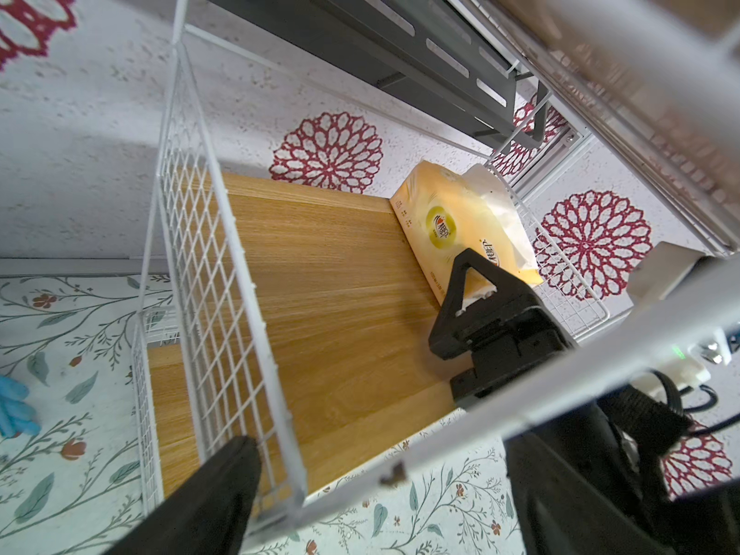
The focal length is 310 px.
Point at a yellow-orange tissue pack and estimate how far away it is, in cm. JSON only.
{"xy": [454, 211], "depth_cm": 26.4}
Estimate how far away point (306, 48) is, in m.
0.205
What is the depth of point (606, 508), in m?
0.061
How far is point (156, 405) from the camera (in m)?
0.311
